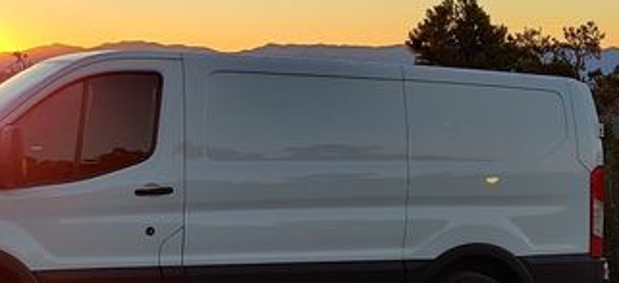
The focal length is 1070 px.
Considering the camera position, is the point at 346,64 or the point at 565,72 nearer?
the point at 346,64

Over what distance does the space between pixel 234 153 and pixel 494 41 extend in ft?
105

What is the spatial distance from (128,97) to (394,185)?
6.09 ft

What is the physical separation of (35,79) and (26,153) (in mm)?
526

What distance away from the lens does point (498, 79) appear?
7.72 metres

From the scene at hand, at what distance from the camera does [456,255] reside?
7392 millimetres

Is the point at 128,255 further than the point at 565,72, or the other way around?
the point at 565,72

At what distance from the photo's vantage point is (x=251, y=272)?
6849mm

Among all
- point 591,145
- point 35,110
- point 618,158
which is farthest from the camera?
point 618,158

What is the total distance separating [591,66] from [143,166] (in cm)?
3828

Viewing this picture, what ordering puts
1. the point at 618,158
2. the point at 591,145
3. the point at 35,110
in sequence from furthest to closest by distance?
the point at 618,158 > the point at 591,145 > the point at 35,110

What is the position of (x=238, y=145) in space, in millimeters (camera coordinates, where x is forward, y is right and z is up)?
(6780, -454, -24)

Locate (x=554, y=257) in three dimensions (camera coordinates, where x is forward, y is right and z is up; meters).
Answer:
(7.69, 1.71, -0.81)

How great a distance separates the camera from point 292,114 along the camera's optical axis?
697cm

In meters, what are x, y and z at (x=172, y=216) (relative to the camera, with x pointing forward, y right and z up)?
(6.64, -0.85, -0.47)

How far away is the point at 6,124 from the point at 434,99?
9.44 feet

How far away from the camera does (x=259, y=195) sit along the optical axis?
6.82 m

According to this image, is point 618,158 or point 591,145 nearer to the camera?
point 591,145

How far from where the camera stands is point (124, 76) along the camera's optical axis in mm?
6729

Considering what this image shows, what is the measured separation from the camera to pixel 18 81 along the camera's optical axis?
272 inches

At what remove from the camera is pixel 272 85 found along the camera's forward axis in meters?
6.97

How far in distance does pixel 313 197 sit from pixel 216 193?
0.65 meters

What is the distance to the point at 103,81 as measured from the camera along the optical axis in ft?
21.9
